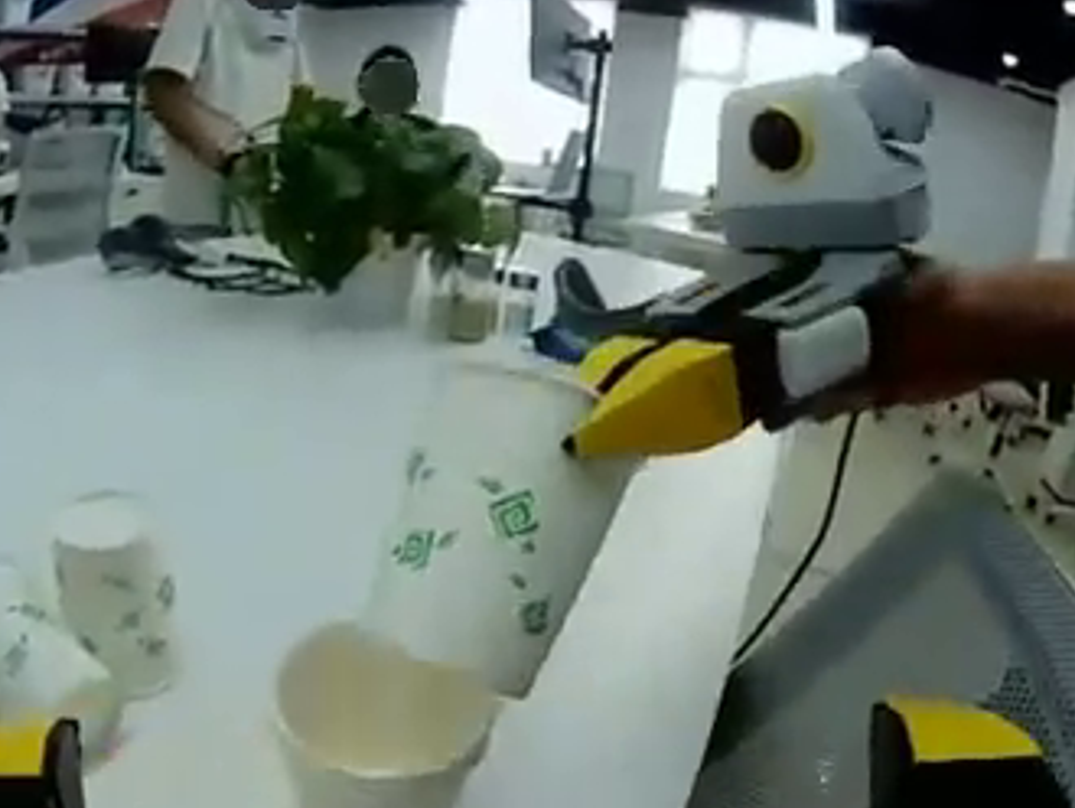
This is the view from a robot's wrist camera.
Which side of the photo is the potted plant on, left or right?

Left.

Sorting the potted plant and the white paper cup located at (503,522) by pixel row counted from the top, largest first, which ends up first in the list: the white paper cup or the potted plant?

The white paper cup.

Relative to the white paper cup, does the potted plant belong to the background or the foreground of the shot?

The background.

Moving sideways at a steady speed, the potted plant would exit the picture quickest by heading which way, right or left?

Left.

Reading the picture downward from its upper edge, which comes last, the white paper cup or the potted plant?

The white paper cup.

